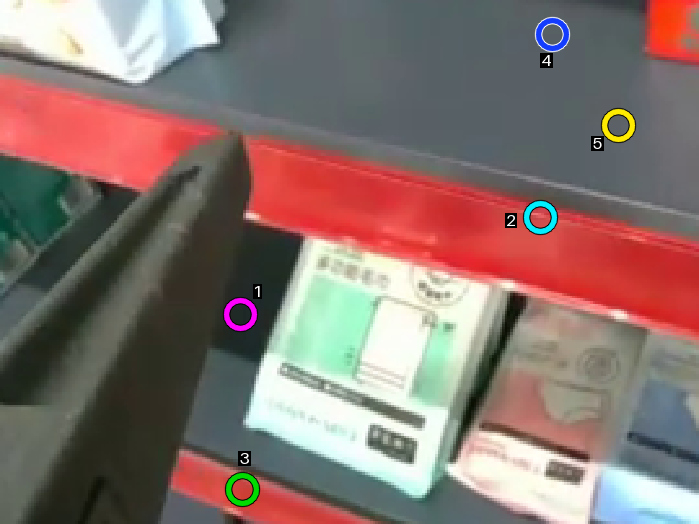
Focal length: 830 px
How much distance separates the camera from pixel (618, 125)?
~13.5 inches

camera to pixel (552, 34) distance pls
~15.5 inches

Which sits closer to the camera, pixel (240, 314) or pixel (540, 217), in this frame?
pixel (540, 217)

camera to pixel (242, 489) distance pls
~29.8 inches

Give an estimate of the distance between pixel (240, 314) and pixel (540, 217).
~22.3 inches

